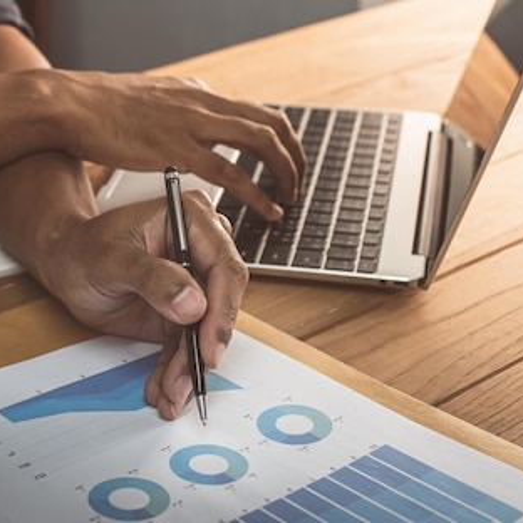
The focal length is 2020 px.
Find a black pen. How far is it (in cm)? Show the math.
Pixel: (186, 264)
Edges: (170, 166), (203, 424)
Size in the image = √((203 - 170)² + (424 - 166)²) = 260 px
Actual size ≈ 13.1 cm
Depth = focal length × actual size / size in the image = 2020 × 13.1 / 260 = 101.8 cm
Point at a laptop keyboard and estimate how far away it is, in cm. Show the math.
Pixel: (326, 195)
Edges: (272, 264), (388, 113)
Size in the image = √((388 - 272)² + (264 - 113)²) = 190 px
Actual size ≈ 11.1 cm
Depth = focal length × actual size / size in the image = 2020 × 11.1 / 190 = 118.0 cm
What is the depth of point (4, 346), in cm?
103.1
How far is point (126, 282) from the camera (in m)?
1.01
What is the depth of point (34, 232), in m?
1.11
